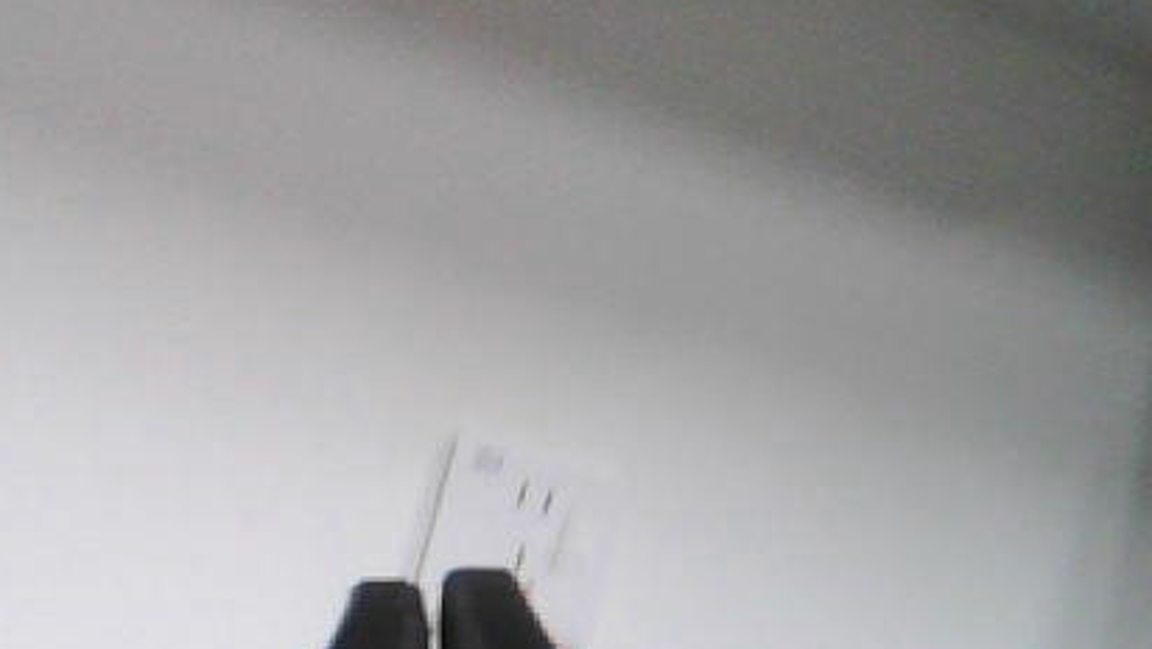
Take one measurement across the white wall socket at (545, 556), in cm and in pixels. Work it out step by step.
Physical span ≈ 8.4 cm
Endpoints: (434, 516), (605, 578)
Apparent span = √((605 - 434)² + (578 - 516)²) = 182 px
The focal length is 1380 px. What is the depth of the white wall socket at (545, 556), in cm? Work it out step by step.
Distance = focal length · physical span / apparent span = 1380 · 8.4 / 182 = 63.7 cm
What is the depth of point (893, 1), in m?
0.675
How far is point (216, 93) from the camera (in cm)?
58.9
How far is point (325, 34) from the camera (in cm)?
60.3
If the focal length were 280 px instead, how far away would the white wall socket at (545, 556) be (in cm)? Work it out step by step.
Distance = focal length · physical span / apparent span = 280 · 8.4 / 182 = 12.9 cm
